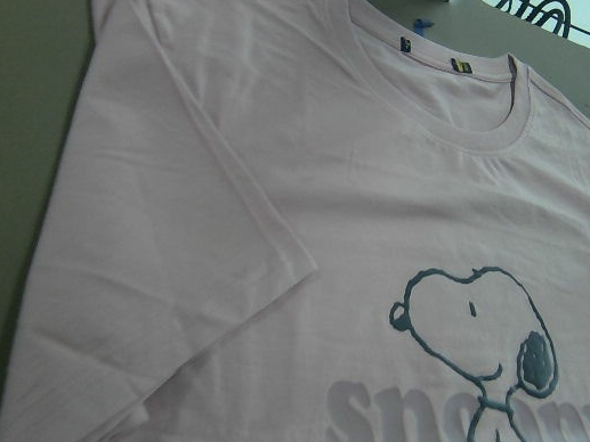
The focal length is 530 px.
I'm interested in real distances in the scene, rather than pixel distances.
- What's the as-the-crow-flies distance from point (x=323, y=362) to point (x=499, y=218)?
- 17.3 cm
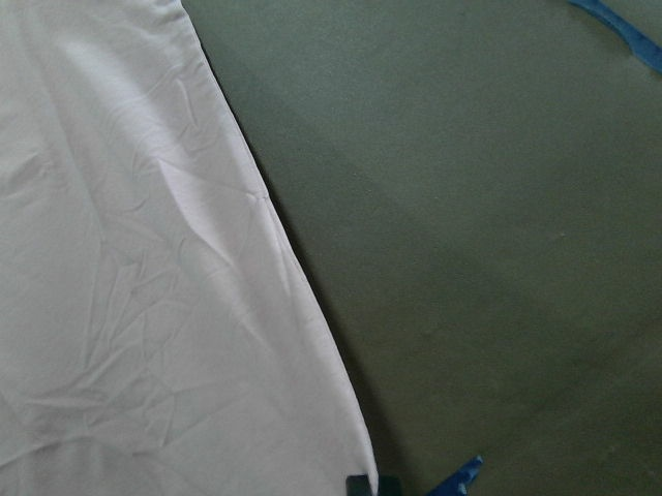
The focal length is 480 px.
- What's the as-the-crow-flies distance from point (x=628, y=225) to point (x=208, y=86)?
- 23.8 cm
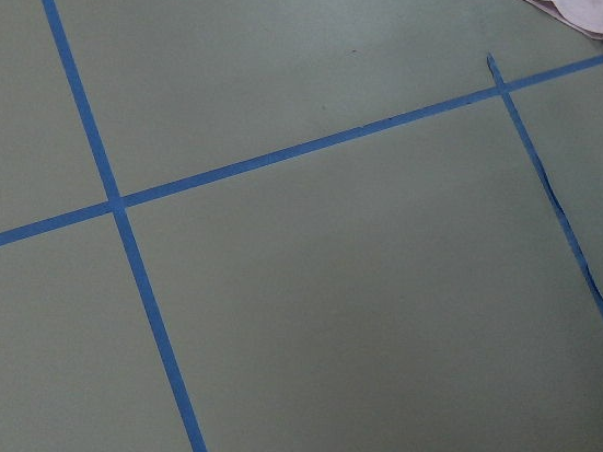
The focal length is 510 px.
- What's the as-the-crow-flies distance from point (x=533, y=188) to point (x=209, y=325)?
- 34.7 cm
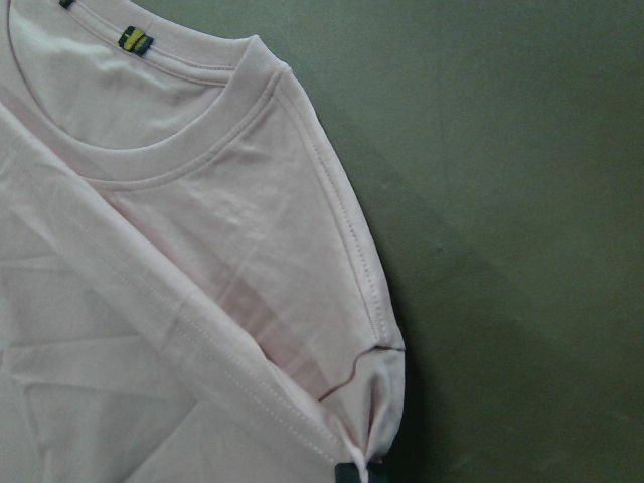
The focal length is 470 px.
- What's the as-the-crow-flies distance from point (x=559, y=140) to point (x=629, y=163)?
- 2.7 cm
